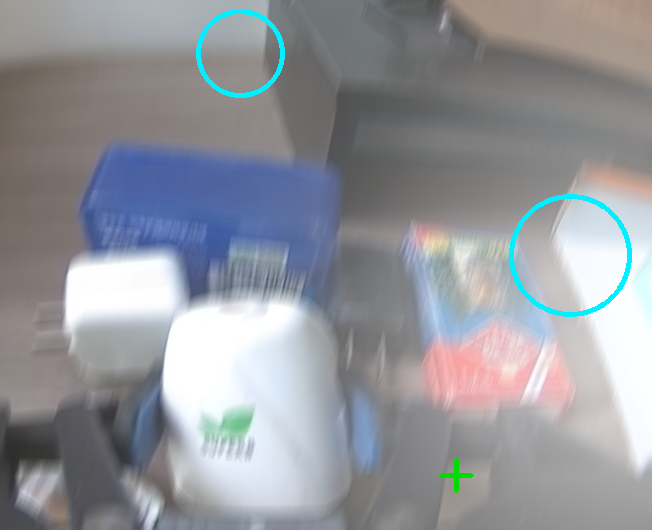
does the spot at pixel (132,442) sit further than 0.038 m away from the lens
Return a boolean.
true

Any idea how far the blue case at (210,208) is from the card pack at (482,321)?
Best guess: 0.115 m.

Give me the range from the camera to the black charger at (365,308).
The camera is 0.184 m from the black charger at (365,308).

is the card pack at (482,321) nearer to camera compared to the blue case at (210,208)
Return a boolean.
false

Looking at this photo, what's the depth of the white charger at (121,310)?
It's 0.141 m away.

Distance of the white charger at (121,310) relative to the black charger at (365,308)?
About 0.089 m, straight-line.

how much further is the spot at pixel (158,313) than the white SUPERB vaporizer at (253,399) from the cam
My estimate is 0.036 m.

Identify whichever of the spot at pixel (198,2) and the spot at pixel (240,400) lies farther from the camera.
That would be the spot at pixel (198,2).

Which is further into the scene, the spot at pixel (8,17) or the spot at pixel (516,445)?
The spot at pixel (8,17) is the more distant one.

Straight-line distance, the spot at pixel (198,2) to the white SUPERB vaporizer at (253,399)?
Looks like 0.336 m.

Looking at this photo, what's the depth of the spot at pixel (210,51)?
Somewhere near 0.366 m.

